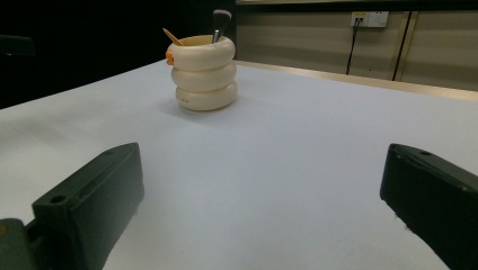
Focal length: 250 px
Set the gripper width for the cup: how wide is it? 9.7 centimetres
